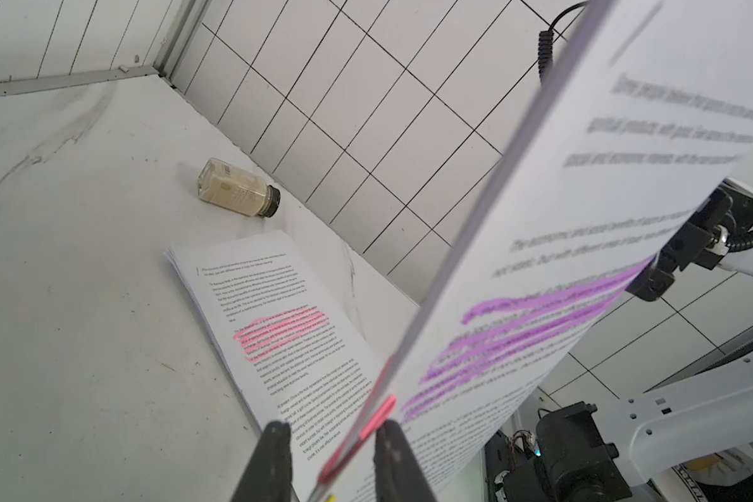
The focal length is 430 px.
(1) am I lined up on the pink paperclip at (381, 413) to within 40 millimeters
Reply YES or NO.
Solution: YES
